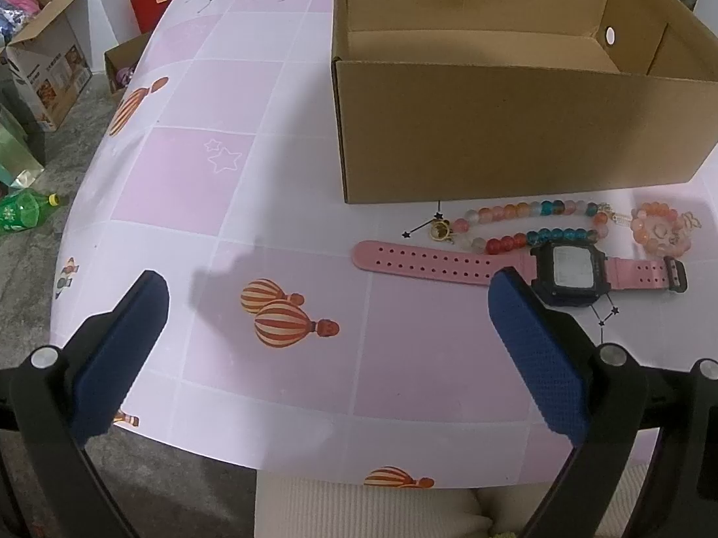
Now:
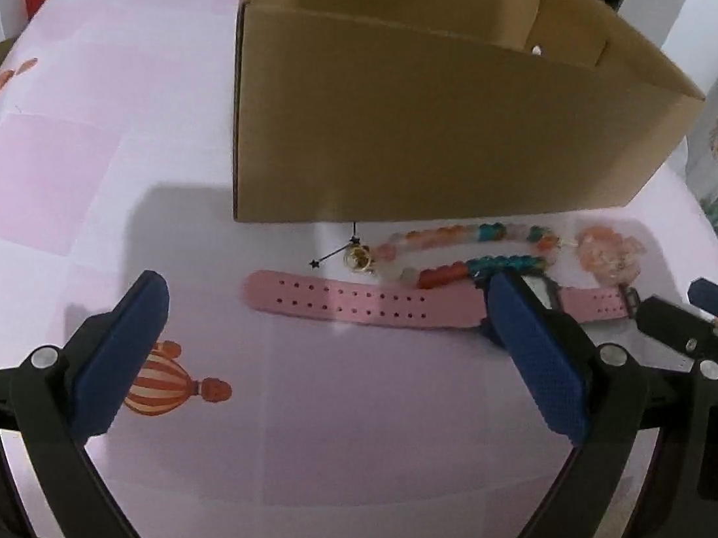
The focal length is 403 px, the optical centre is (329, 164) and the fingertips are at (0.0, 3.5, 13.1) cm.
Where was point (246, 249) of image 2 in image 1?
[355, 223]
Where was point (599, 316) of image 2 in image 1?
[641, 285]
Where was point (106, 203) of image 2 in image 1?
[244, 193]
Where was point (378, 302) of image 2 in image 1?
[452, 264]
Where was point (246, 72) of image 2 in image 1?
[343, 105]
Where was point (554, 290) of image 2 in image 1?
[600, 260]
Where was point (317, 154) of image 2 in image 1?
[402, 153]
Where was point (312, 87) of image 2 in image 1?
[391, 109]
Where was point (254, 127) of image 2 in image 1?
[354, 141]
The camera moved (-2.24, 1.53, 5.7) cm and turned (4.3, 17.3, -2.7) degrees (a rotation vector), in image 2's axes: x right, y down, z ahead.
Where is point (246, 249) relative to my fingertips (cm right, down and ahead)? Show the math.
Same point in image 1: (355, 223)
Lens distortion: too large to triangulate
Depth by eye ≈ 18.9 cm
Right of the camera ≈ -4.0 cm
Down from the camera ≈ 4.1 cm
From the fingertips = (right, down, depth) - fingertips = (-4.0, 4.1, 18.9) - (0.0, 3.5, 13.1) = (-4.0, 0.6, 5.8) cm
Between the fingers? no
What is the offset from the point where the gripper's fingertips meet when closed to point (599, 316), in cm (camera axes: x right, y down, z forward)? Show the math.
Same point in image 1: (641, 285)
Lens distortion: too large to triangulate
Depth by eye ≈ 17.7 cm
Right of the camera ≈ 15.2 cm
Down from the camera ≈ 8.5 cm
From the fingertips = (right, down, depth) - fingertips = (15.2, 8.5, 17.7) - (0.0, 3.5, 13.1) = (15.2, 5.0, 4.6) cm
Between the fingers? no
